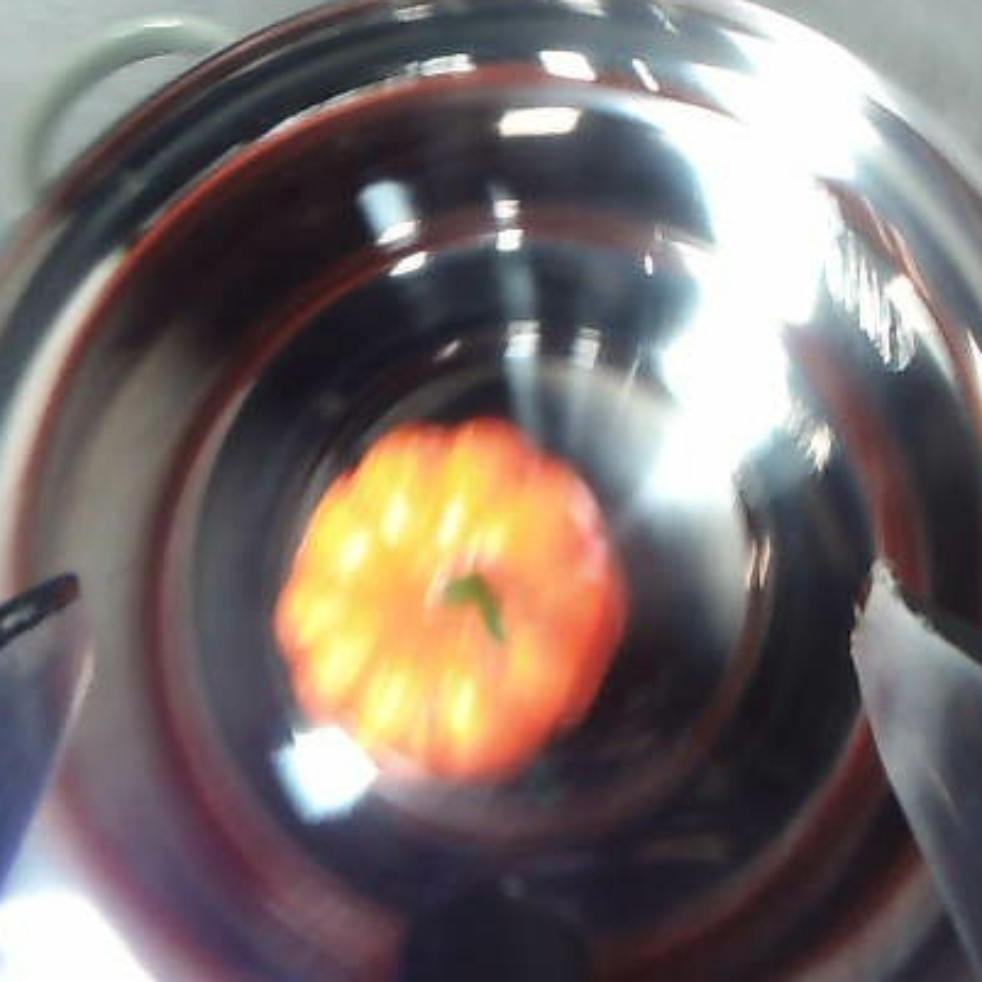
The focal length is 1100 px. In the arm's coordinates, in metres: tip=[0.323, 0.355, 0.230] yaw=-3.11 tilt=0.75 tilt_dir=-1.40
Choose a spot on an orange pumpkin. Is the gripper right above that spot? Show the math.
Orange pumpkin: pixel (448, 621)
Going straight down, the gripper lands at: (530, 697)
Offset right in the picture ≈ -0.017 m
Offset up in the picture ≈ 0.016 m
Picture right, in the arm's axes = (cos(yaw), sin(yaw)) = (cos(-3.11), sin(-3.11)) = (-1.000, -0.032)
Picture up, in the arm's axes = (-sin(yaw), cos(yaw)) = (0.032, -1.000)
Move = offset right × picture right + offset up × picture up = -0.017 × (-1.000, -0.032) + 0.016 × (0.032, -1.000) = (0.018, -0.015) m
Goal = tip + move = (0.323, 0.355) + (0.018, -0.015) = (0.341, 0.340) m
Distance to move = √(0.018² + (-0.015)²) = 0.023 m
Lined up (within 0.02 m)? 0.023 ≥ 0.02, so no
